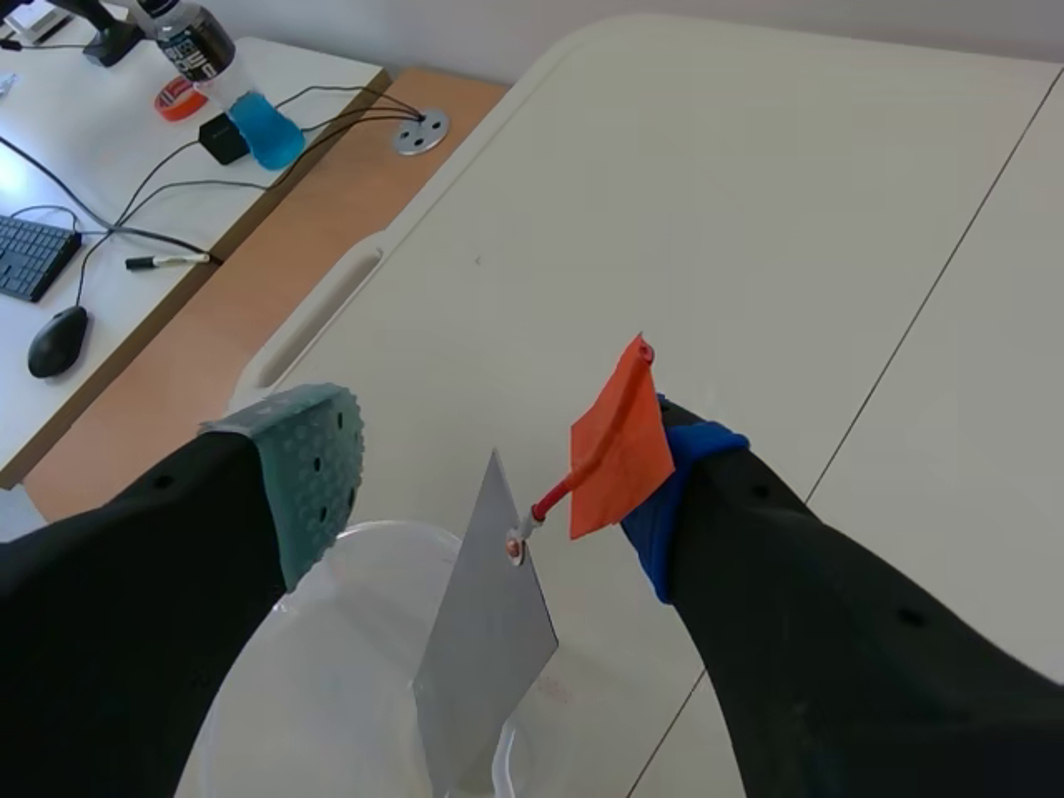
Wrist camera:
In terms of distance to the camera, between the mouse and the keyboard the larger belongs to the keyboard.
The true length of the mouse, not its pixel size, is nine centimetres.
